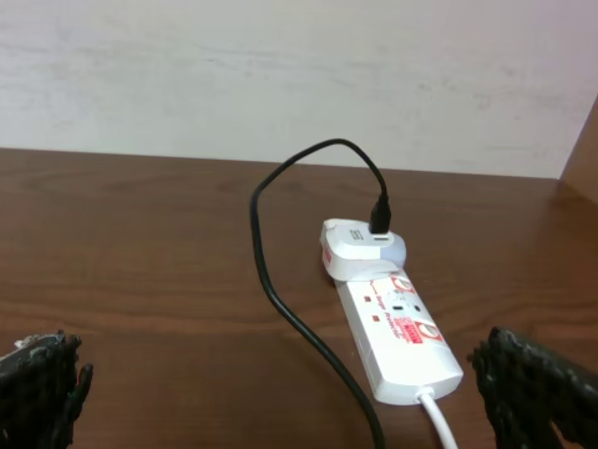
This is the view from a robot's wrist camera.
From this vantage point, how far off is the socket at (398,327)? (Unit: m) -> 0.310
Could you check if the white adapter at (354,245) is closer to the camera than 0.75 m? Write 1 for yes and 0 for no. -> 1
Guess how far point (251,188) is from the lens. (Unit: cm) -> 53.9
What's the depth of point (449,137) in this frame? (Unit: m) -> 0.651
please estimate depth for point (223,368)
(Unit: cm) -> 28.8
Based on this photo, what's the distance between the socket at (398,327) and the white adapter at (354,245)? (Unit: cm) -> 7.6
